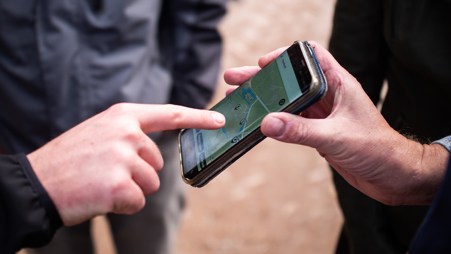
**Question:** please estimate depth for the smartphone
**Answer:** 28.7 centimeters.

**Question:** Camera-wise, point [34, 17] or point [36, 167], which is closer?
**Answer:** Point [36, 167].

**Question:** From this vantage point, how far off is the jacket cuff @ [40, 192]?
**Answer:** 25.3 centimeters.

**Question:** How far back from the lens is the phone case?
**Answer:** 27.1 centimeters.

